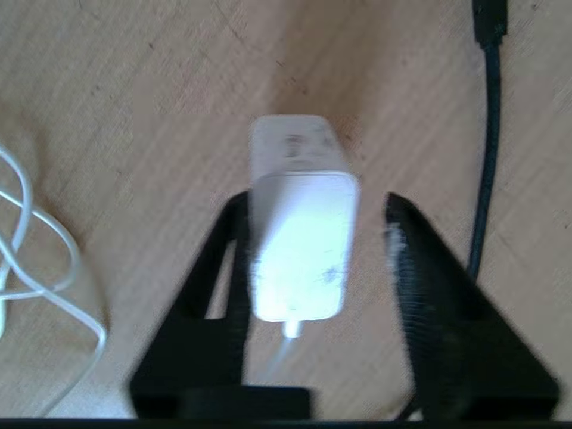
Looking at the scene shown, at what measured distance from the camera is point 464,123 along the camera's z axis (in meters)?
0.163

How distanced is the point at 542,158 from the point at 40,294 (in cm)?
23.4

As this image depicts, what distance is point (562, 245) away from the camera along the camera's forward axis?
0.191m

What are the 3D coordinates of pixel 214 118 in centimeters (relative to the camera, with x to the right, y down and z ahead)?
(-2.8, -3.7, 15.2)

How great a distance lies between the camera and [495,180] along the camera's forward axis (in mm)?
174

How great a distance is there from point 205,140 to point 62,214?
0.068 meters

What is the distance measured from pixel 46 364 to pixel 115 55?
146 mm

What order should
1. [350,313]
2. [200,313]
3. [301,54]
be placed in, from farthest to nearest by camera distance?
[350,313] → [301,54] → [200,313]

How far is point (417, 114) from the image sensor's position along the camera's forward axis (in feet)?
0.523

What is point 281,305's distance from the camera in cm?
12.1

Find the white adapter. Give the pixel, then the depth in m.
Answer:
[300,238], 0.112 m

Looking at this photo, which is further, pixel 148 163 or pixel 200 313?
pixel 148 163

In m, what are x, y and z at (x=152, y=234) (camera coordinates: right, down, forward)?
(-0.058, 0.009, 0.169)

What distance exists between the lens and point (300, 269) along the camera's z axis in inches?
4.56

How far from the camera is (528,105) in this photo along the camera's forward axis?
6.49 inches

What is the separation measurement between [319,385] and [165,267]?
101 millimetres

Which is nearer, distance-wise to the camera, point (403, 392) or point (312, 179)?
point (312, 179)

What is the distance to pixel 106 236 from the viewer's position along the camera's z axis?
168 millimetres
